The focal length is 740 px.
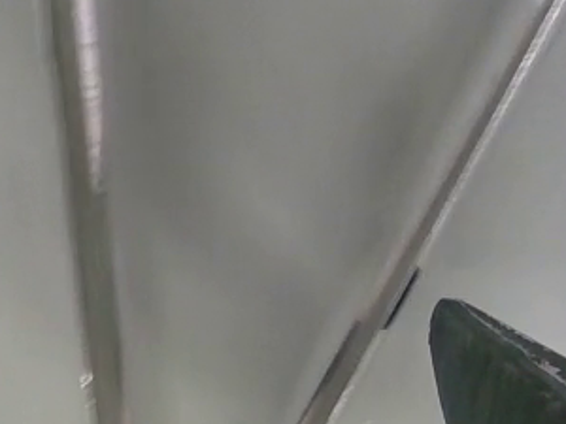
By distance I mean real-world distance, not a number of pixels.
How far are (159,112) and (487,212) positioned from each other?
73mm

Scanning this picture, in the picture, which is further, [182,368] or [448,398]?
[182,368]

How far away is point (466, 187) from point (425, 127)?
0.61 inches

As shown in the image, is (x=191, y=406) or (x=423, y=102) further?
(x=191, y=406)

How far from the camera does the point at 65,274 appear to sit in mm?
172

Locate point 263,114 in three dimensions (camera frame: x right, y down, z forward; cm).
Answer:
(-0.4, -2.1, 15.8)

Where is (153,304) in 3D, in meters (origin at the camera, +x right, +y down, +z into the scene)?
(-0.030, 0.022, 0.171)

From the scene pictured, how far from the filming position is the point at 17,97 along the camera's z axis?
0.164 m

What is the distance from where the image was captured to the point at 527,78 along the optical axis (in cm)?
15.1

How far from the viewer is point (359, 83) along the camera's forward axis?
155mm

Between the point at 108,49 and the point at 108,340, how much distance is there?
6.8 cm

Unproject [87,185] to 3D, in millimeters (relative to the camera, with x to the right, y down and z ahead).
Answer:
(-45, -6, 166)

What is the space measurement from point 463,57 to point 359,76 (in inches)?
0.82

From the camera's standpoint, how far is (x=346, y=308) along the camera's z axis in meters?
0.166

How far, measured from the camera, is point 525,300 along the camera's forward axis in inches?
6.34

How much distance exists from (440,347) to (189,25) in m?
0.084

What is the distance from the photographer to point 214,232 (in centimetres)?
16.5

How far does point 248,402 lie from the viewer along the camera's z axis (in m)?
0.174

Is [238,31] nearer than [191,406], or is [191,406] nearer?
[238,31]

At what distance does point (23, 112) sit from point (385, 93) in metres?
0.081

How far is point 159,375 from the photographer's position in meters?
0.175
